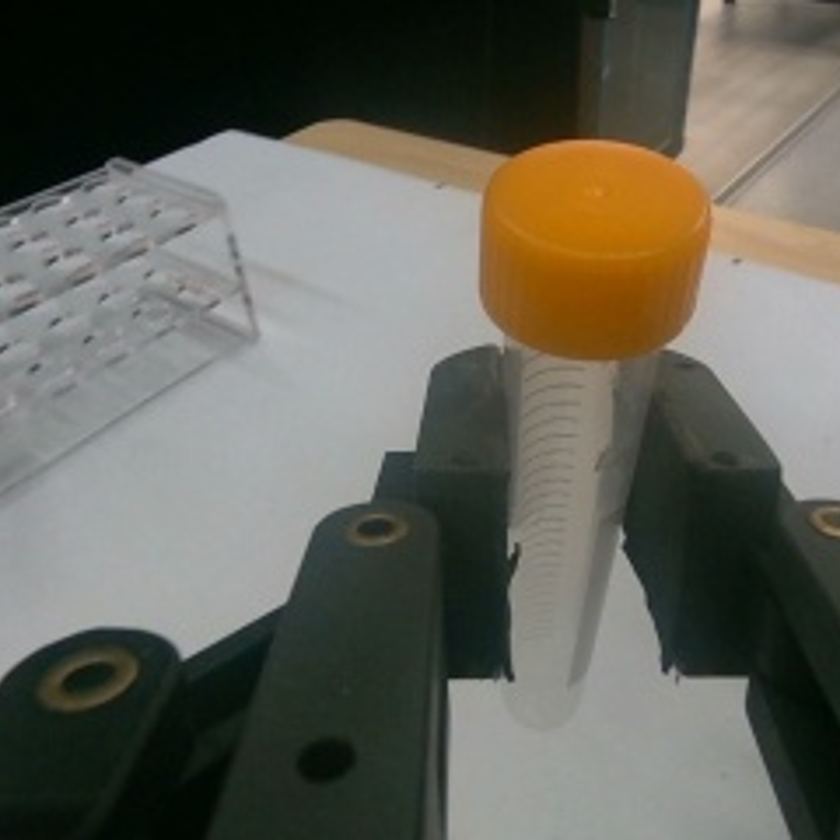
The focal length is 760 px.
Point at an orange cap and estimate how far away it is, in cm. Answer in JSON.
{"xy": [596, 215], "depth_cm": 5.8}
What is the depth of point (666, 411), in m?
0.085
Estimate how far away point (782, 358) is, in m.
0.344
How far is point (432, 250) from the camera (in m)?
0.429
